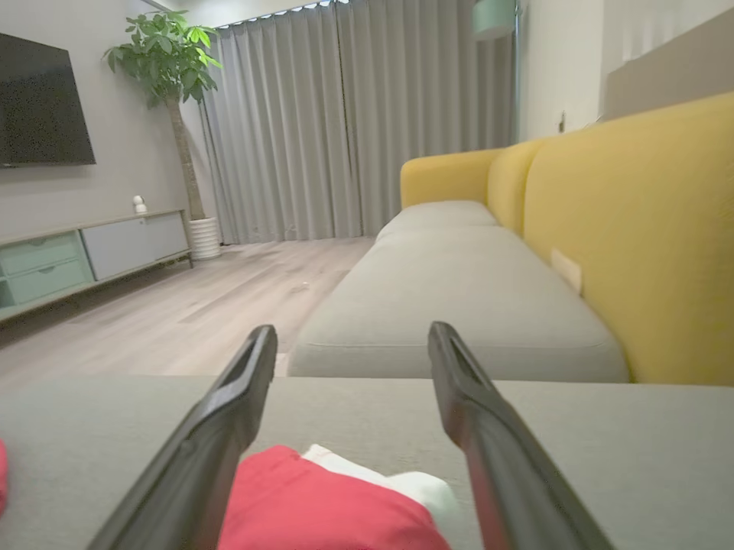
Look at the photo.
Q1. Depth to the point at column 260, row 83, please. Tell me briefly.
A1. I'd say 369 cm.

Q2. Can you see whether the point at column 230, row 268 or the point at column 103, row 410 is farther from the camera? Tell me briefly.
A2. The point at column 230, row 268 is the more distant one.

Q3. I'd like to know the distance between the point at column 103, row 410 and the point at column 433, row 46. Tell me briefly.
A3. Close to 371 cm.

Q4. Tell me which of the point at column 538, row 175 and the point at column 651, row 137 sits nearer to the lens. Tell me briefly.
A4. I'd say the point at column 651, row 137.

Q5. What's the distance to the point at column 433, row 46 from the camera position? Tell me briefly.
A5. It's about 336 cm away.

